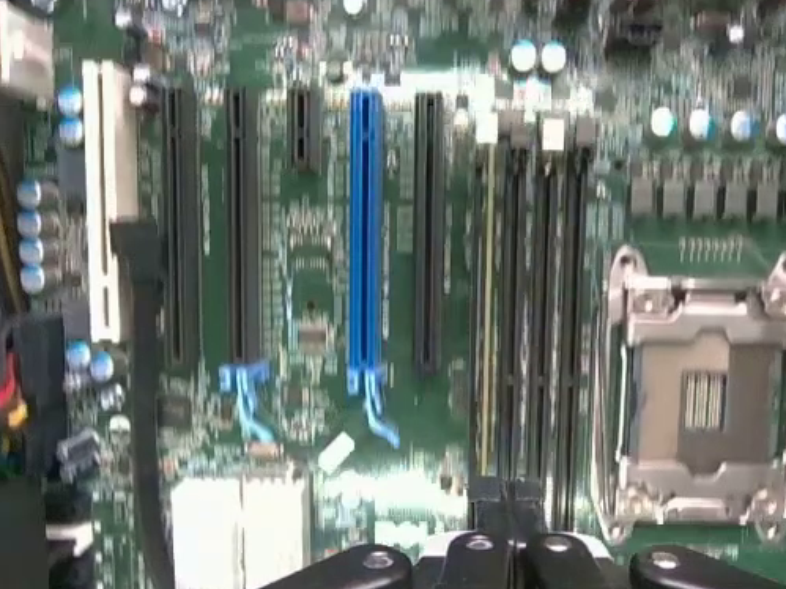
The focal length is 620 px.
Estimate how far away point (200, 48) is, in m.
0.203
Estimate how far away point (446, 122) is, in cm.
20.6
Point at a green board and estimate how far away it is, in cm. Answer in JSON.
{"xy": [320, 238], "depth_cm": 20.9}
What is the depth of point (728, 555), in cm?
22.2
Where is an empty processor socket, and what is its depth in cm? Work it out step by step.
Location: (709, 396)
Edges: (697, 520), (707, 280)
Size in the image = sqrt((707 - 697)^2 + (520 - 280)^2) = 240 px
True size: about 8.4 cm
Distance = focal length * true size / size in the image = 620 * 8.4 / 240 = 21.7 cm
